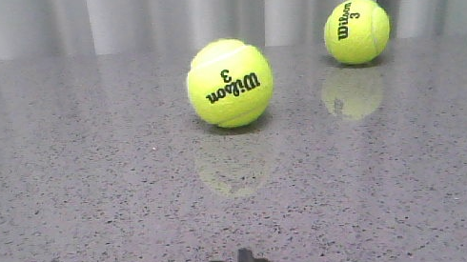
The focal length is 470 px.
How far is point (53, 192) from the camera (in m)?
0.302
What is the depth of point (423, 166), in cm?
30.0
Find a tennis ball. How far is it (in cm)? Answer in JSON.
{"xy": [229, 82], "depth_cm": 34.2}
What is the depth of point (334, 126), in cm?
37.0
